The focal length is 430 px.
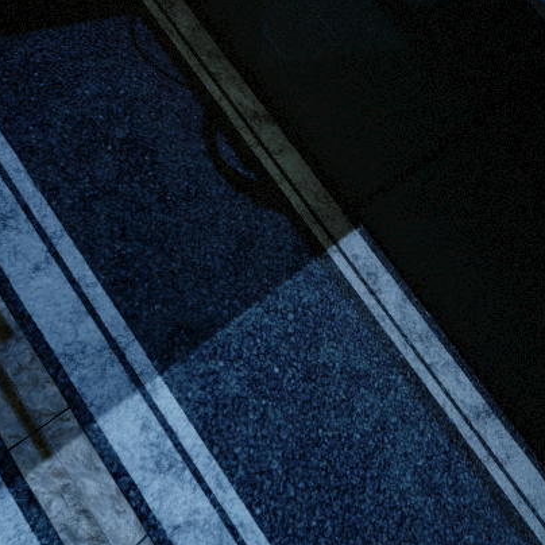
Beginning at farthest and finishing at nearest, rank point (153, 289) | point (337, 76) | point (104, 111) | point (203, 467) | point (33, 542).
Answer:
point (337, 76) → point (104, 111) → point (153, 289) → point (203, 467) → point (33, 542)

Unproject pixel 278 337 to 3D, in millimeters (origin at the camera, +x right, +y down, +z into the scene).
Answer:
(38, 733, 5054)

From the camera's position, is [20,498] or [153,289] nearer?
[20,498]

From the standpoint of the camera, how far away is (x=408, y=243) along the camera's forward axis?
6098 mm

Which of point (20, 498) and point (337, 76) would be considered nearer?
point (20, 498)

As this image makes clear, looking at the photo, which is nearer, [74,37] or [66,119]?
[66,119]

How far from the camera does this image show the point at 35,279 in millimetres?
3877

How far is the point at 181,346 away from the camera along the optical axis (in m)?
4.42

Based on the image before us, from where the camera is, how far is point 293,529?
4398 mm

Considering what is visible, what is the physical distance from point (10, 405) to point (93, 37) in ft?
14.9

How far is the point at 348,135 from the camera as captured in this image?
584 cm

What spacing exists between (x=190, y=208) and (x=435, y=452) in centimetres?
412

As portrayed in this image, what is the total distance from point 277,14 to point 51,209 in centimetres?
391

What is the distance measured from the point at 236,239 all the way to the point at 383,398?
102 inches

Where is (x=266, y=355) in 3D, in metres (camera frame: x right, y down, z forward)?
(-0.10, 0.91, 4.89)

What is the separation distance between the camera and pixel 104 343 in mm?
4023

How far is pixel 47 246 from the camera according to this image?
13.2ft

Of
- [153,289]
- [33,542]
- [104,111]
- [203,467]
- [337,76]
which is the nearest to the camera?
[33,542]

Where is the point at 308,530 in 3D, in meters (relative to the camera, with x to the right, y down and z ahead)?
(0.31, 2.50, 4.47)

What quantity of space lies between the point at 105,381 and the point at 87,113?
3077mm

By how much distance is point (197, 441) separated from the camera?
4186mm

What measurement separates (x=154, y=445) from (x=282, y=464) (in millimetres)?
1359

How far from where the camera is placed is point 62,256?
4077 mm
